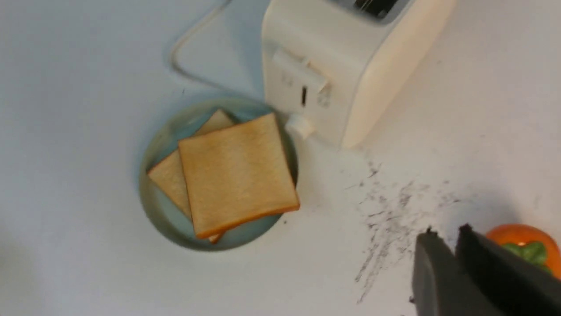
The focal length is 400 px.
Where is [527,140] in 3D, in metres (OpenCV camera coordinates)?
(0.304, -0.021, 0.490)

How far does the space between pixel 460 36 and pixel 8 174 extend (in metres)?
0.628

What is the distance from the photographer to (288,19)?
362 millimetres

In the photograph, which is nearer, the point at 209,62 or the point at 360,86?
the point at 360,86

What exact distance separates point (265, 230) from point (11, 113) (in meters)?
0.392

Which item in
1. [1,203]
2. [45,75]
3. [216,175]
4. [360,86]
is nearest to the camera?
[360,86]

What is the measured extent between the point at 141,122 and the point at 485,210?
44.2 centimetres

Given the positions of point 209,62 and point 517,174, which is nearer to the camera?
point 517,174

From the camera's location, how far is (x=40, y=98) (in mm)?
565

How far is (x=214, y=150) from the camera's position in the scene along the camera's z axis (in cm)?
46.1

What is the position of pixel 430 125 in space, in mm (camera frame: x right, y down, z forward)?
(191, -42, 507)

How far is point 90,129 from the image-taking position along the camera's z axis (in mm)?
539

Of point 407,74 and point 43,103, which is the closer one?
point 407,74

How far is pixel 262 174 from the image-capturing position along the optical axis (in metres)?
0.445

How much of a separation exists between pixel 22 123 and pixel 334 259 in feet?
1.479

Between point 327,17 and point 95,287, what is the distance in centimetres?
38.3

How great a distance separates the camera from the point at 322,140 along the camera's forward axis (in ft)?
1.588

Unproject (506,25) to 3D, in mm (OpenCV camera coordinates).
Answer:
(313, -184, 554)

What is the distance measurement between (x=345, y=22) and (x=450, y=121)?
231 millimetres

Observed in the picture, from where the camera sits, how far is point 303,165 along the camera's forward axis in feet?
1.636

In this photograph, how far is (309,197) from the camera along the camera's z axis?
48.3cm

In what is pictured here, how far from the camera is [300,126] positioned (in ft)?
1.473

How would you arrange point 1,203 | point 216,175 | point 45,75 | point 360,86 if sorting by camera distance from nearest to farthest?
point 360,86, point 216,175, point 1,203, point 45,75
